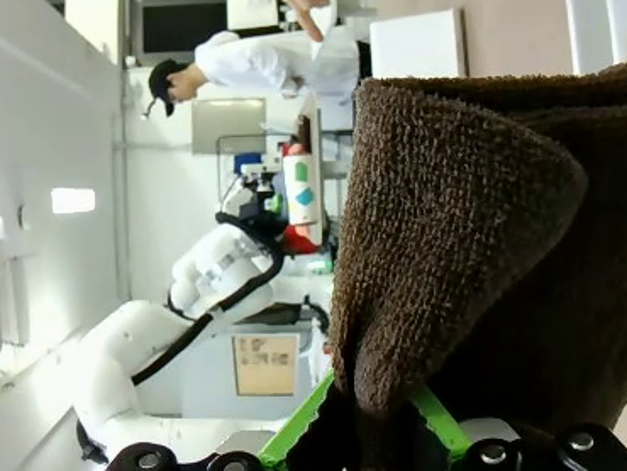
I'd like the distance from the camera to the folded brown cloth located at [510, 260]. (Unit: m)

0.10 m

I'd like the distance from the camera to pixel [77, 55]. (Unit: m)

4.33 m

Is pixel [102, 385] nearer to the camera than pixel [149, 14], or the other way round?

pixel [102, 385]

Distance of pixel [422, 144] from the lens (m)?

0.10 m

